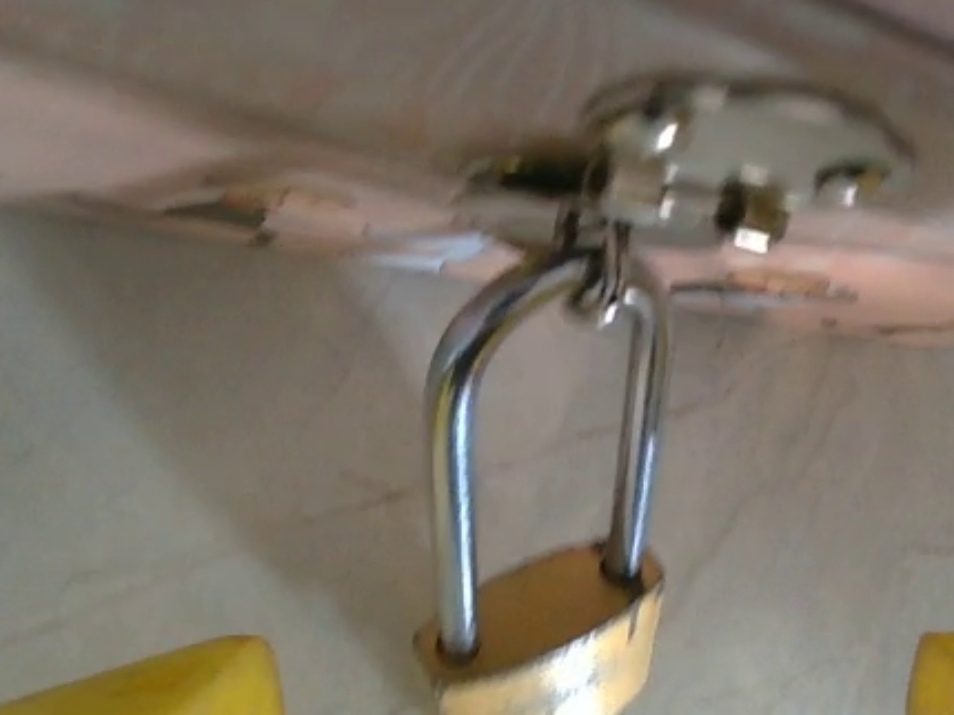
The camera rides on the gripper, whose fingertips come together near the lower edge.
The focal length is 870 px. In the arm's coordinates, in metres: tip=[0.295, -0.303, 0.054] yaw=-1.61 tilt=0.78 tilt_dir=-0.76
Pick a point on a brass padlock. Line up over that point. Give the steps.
Brass padlock: pixel (544, 658)
Going straight down, the gripper lands at: (575, 676)
Error right in the image ≈ -0.004 m
Error up in the image ≈ 0.003 m
Image right, in the arm's axes = (cos(yaw), sin(yaw)) = (cos(-1.61), sin(-1.61)) = (-0.039, -0.999)
Image up, in the arm's axes = (-sin(yaw), cos(yaw)) = (0.999, -0.039)
Move = error right · image right + error up · image up = -0.004 · (-0.039, -0.999) + 0.003 · (0.999, -0.039) = (0.003, 0.004) m
New position = tip + move = (0.295, -0.303) + (0.003, 0.004) = (0.298, -0.299) m
Distance to move = √(0.003² + 0.004²) = 0.005 m
Lined up to begin with (within 0.02 m)? 0.005 < 0.02, so yes
